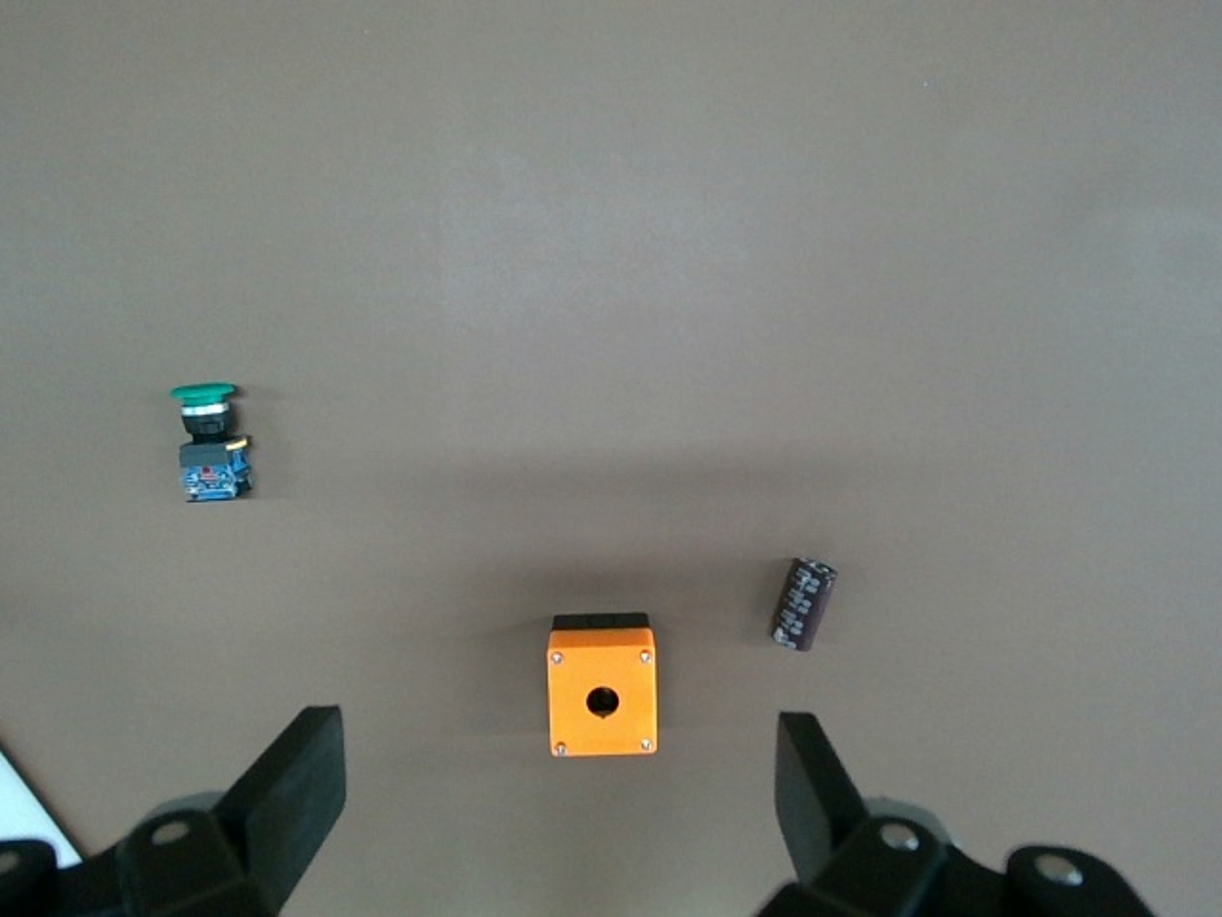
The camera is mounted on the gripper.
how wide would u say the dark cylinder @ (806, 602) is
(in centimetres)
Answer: Approx. 3.3 centimetres
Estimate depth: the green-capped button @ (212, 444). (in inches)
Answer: Approx. 19.4 inches
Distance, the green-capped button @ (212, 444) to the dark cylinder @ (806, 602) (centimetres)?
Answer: Approx. 42.4 centimetres
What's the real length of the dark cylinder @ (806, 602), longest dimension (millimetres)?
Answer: Approx. 66 millimetres
